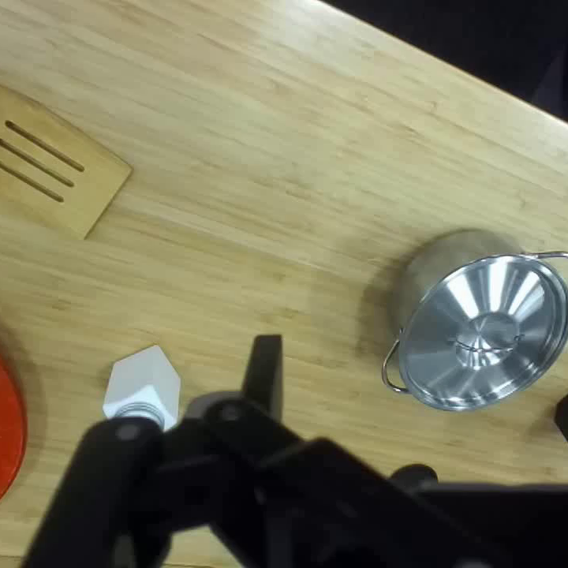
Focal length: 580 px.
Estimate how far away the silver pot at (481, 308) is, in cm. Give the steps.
Actual size: about 12.2 cm
Edges: (391, 301), (563, 346)
Size in pixels = sqrt((563 - 391)^2 + (346 - 301)^2) = 178 px
Distance = focal length * actual size / size in pixels = 580 * 12.2 / 178 = 39.8 cm
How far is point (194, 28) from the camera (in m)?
0.318
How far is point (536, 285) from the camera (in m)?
0.374
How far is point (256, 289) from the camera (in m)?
0.402
